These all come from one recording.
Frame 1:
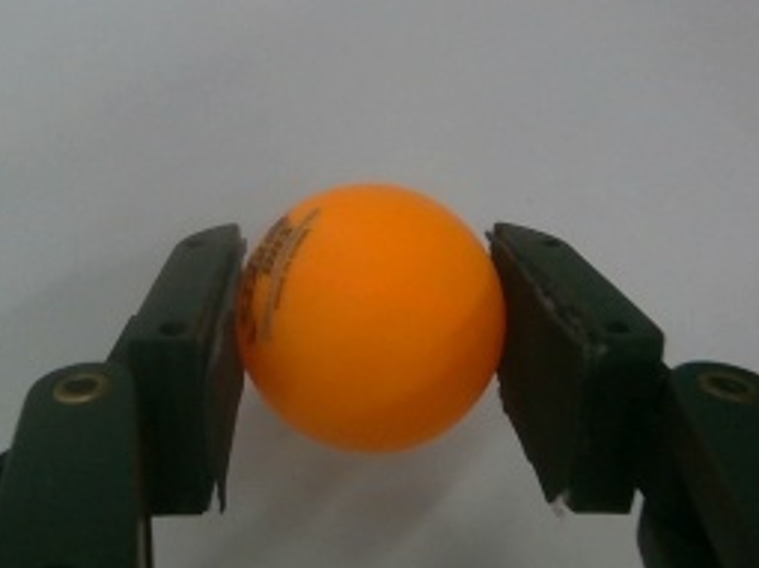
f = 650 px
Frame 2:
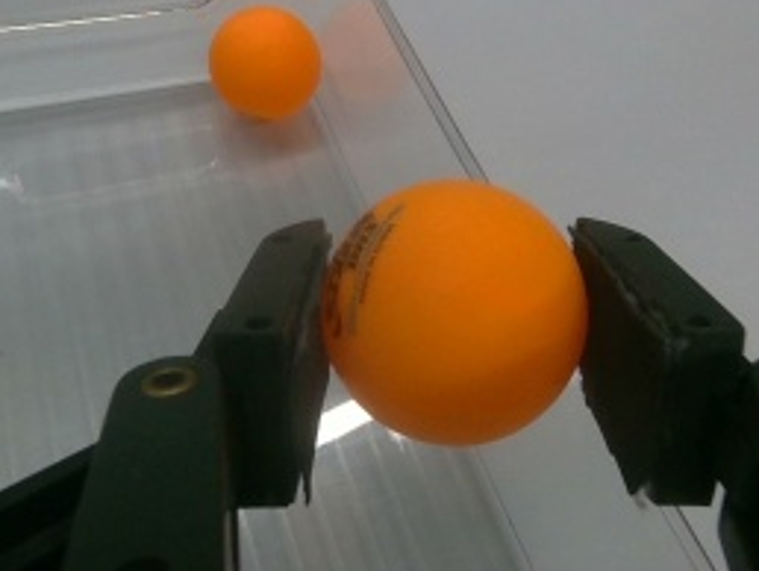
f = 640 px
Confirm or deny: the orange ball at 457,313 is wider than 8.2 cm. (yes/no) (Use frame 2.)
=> no
